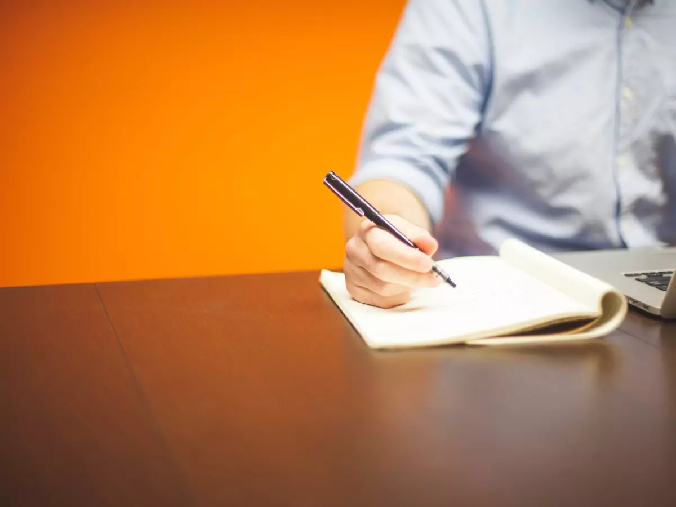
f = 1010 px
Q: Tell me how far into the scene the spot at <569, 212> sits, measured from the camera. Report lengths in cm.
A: 115.4 centimeters
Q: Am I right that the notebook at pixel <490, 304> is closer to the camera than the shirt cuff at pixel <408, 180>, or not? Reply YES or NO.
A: YES
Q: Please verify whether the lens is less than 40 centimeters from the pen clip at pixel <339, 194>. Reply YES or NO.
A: NO
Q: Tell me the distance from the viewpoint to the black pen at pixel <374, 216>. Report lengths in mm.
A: 807 millimeters
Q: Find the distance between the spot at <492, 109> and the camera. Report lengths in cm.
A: 117.1 centimeters
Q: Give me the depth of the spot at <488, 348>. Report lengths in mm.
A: 731 millimeters
